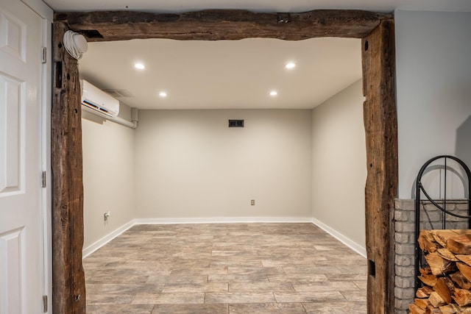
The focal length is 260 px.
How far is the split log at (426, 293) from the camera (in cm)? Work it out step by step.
Endpoints: (416, 291), (434, 291)
Physical size ≈ 11.6 cm
Size in the image = 434 − 416 = 18 px
Distance = focal length × physical size ÷ size in the image = 260 × 11.6 ÷ 18 = 167.6 cm
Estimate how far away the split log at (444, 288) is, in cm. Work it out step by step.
Endpoints: (446, 277), (446, 303)
Physical size ≈ 15.4 cm
Size in the image = 303 − 277 = 26 px
Distance = focal length × physical size ÷ size in the image = 260 × 15.4 ÷ 26 = 154.0 cm
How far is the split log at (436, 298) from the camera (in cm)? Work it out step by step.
Endpoints: (431, 292), (443, 305)
Physical size ≈ 10.8 cm
Size in the image = √((443 − 431)² + (305 − 292)²) = 18 px
Distance = focal length × physical size ÷ size in the image = 260 × 10.8 ÷ 18 = 156.0 cm
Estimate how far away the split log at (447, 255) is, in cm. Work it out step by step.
Endpoints: (438, 248), (455, 261)
Physical size ≈ 12.5 cm
Size in the image = √((455 − 438)² + (261 − 248)²) = 21 px
Distance = focal length × physical size ÷ size in the image = 260 × 12.5 ÷ 21 = 154.8 cm
